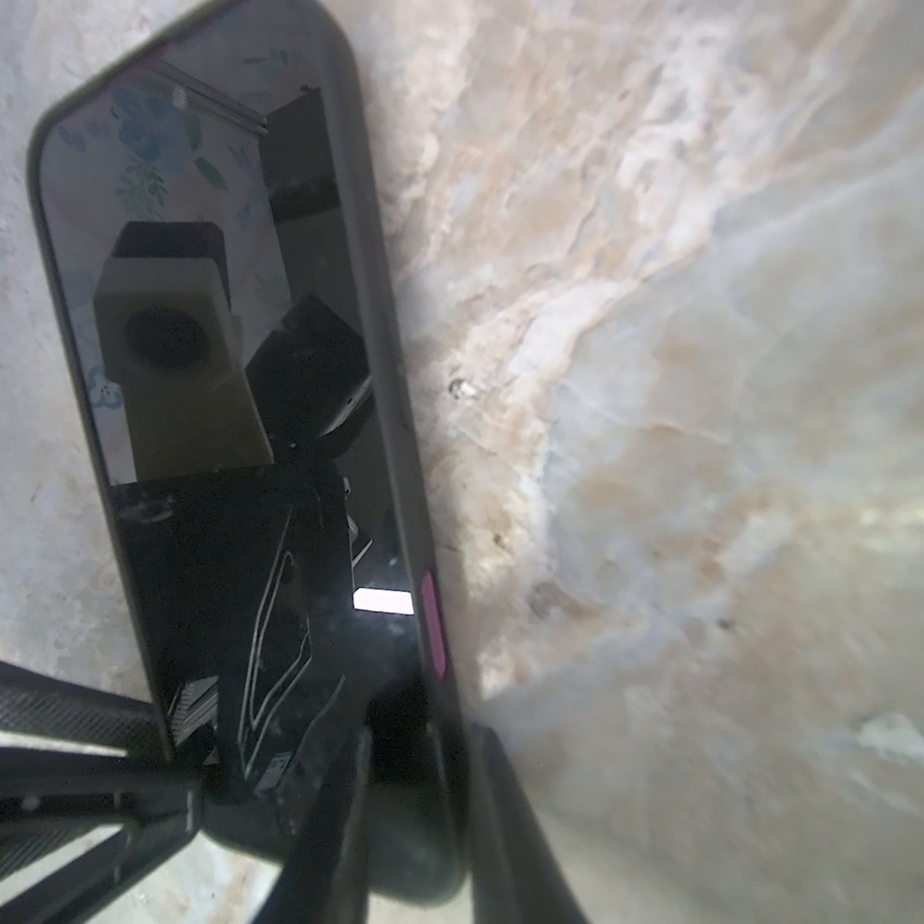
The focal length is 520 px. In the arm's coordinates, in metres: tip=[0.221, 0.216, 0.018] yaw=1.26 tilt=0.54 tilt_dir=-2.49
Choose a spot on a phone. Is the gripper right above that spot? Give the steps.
Phone: pixel (199, 168)
Going straight down, the gripper lands at: (413, 758)
Offset right in the picture ~ -0.036 m
Offset up in the picture ~ 0.097 m
Picture right, in the arm's axes = (cos(yaw), sin(yaw)) = (cos(1.26), sin(1.26)) = (0.306, 0.952)
Picture up, in the arm's axes = (-sin(yaw), cos(yaw)) = (-0.952, 0.306)
Move = offset right * picture right + offset up * picture up = -0.036 * (0.306, 0.952) + 0.097 * (-0.952, 0.306) = (-0.103, -0.005) m
Goal = tip + move = (0.221, 0.216) + (-0.103, -0.005) = (0.118, 0.211) m
Length of the move = sqrt((-0.103)**2 + (-0.005)**2) = 0.103 m
Lined up (within 0.02 m)? 0.103 >= 0.02, so no
